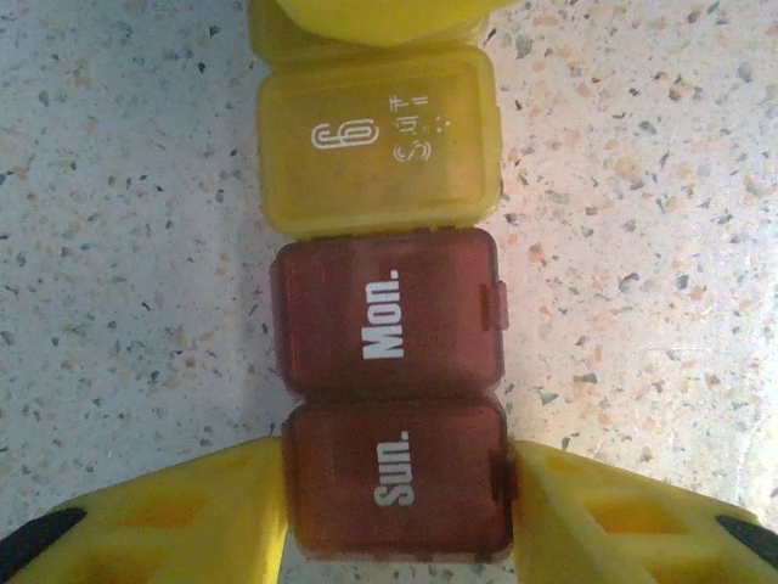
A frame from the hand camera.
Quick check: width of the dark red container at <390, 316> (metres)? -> 0.029 m
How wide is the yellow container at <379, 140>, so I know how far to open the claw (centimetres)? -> 4.1 cm
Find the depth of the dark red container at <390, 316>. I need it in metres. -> 0.082 m
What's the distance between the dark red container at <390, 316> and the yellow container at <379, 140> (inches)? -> 1.2 in
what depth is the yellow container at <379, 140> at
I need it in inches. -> 3.1 in
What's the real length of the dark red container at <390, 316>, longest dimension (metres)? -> 0.041 m
